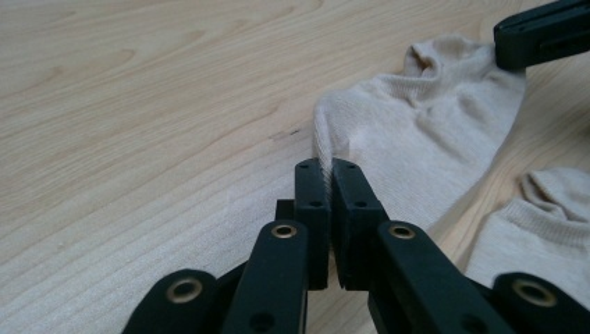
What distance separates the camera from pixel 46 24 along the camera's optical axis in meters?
0.203

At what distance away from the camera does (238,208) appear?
0.139m

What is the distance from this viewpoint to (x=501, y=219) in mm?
149

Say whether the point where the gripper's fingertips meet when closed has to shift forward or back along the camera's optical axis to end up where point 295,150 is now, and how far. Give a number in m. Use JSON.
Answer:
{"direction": "forward", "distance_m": 0.050}

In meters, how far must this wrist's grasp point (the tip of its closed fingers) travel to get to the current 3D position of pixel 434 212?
0.052

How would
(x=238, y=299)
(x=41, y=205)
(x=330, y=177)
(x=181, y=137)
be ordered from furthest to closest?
(x=181, y=137) → (x=41, y=205) → (x=330, y=177) → (x=238, y=299)

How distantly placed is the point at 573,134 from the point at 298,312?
24.5 centimetres

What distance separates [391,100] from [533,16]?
3.62 inches

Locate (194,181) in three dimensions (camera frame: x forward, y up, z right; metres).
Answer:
(0.145, -0.007, -0.049)

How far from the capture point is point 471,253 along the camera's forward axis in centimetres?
13.7

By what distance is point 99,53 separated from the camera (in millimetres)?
192

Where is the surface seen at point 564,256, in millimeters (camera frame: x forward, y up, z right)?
(138, -41, 124)

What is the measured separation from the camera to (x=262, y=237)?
0.071 meters

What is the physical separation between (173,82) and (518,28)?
201mm

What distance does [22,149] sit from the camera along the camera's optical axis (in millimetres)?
144

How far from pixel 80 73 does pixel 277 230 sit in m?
0.178

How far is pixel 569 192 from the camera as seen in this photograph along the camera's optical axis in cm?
15.5

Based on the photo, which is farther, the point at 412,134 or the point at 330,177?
the point at 412,134

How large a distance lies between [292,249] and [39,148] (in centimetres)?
14.9

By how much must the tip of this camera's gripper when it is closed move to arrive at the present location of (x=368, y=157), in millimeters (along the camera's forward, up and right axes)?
(31, 12, 25)

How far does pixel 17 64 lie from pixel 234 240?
0.562 feet

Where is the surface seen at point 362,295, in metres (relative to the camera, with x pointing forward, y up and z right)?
(0.123, -0.052, 0.027)

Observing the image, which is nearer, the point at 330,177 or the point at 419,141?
the point at 330,177

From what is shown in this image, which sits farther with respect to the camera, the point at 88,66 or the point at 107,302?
the point at 88,66

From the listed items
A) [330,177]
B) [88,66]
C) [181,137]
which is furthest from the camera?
[88,66]

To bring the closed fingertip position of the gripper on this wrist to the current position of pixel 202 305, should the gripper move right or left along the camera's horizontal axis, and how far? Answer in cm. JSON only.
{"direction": "left", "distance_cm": 2.6}

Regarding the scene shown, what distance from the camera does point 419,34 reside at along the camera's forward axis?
0.257 meters
